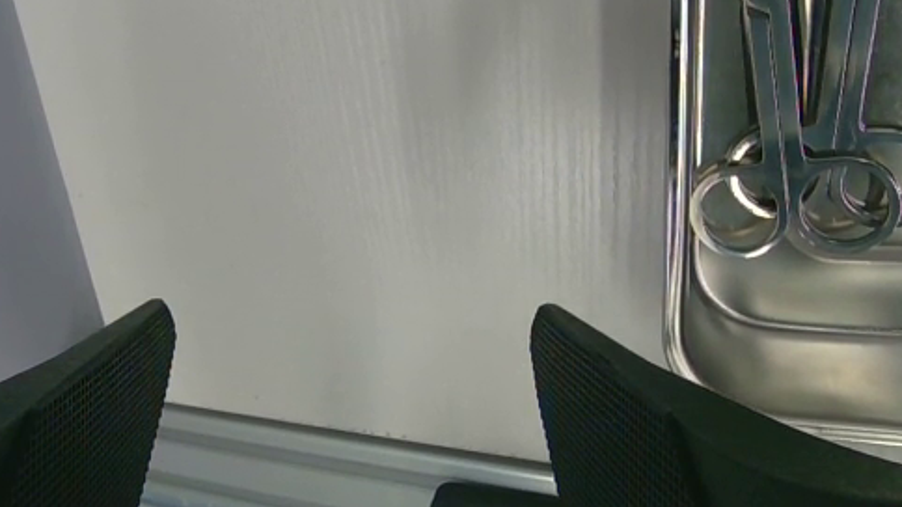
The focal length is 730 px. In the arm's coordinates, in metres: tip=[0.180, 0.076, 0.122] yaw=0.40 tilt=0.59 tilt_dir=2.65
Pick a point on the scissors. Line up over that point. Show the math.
Scissors: at (785, 172)
Spot straight below the gripper: (484, 152)
Offset right in the picture ≈ 0.088 m
Offset up in the picture ≈ 0.007 m (measured parallel to the ground, though from here the point appears below the landing spot)
Picture right, in the arm's axes = (cos(yaw), sin(yaw)) = (cos(0.40), sin(0.40)) = (0.921, 0.389)
Picture up, in the arm's axes = (-sin(yaw), cos(yaw)) = (-0.389, 0.921)
Move = offset right × picture right + offset up × picture up = 0.088 × (0.921, 0.389) + 0.007 × (-0.389, 0.921) = (0.078, 0.041) m
Target = tip + move = (0.180, 0.076) + (0.078, 0.041) = (0.258, 0.117) m
Length of the move = √(0.078² + 0.041²) = 0.088 m
Lined up to begin with (within 0.02 m)? 0.088 ≥ 0.02, so no
